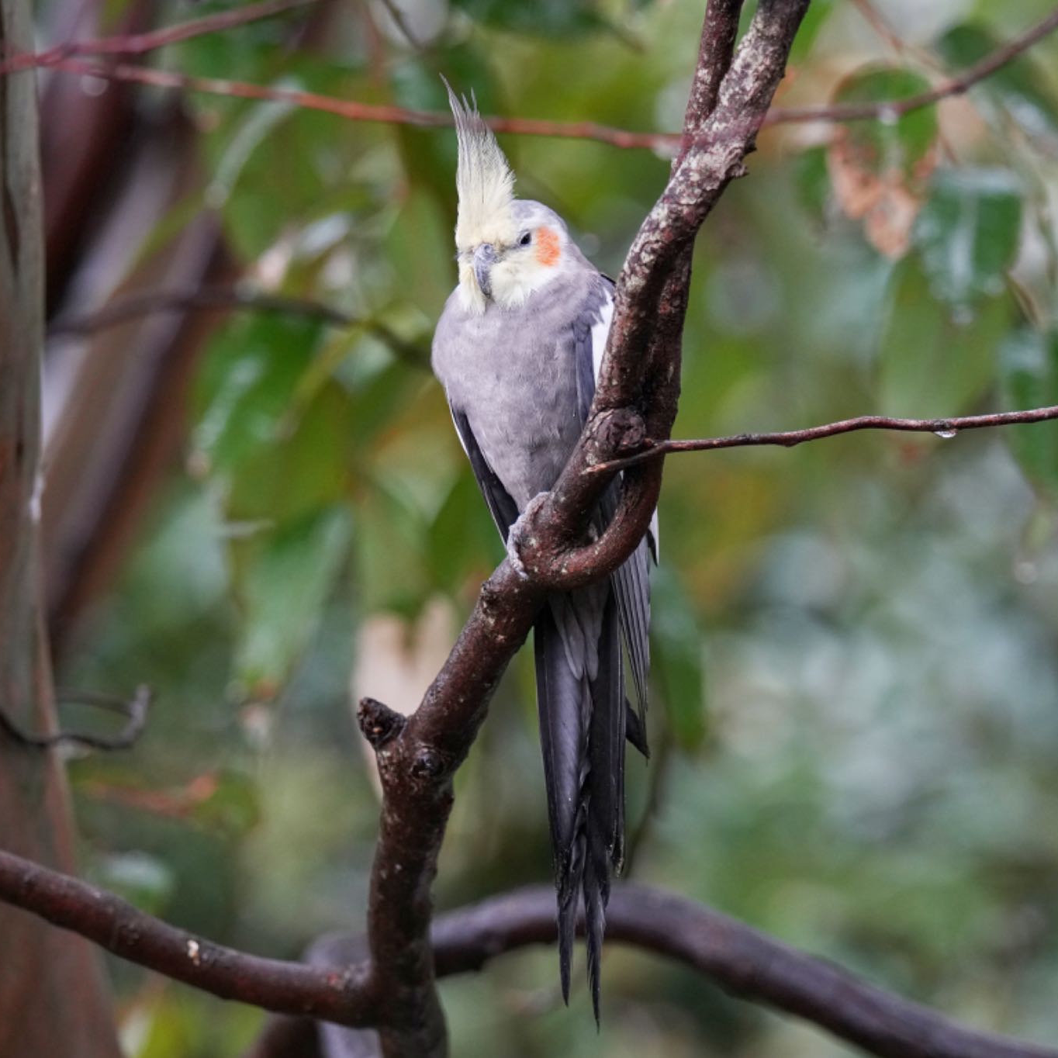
Prompt: Who's closer to the camera, pixel <154, 6> or pixel <507, 433>?
Response: Pixel <507, 433>

Prompt: Please report the distance between the lens and the bird gripping branch @ <514, 463>. In cm, please.
Response: Roughly 75.0 cm

Prompt: How far is the bird gripping branch @ <514, 463> to pixel <860, 191> (cm)?
Response: Roughly 15.9 cm

Prompt: Estimate how far from the lens pixel <860, 191> is. In cm, please.
Response: Roughly 77.7 cm

Prompt: How far into the scene is pixel <402, 555>, counting from the camera (cm)?
Response: Roughly 86.7 cm

